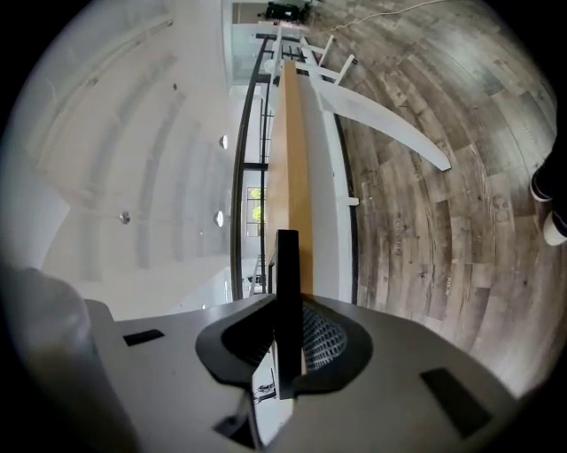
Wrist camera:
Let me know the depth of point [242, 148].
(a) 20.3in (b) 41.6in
(b)
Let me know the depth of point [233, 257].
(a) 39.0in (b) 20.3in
(a)
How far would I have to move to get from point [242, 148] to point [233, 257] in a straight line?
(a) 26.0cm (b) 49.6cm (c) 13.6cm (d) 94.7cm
(d)
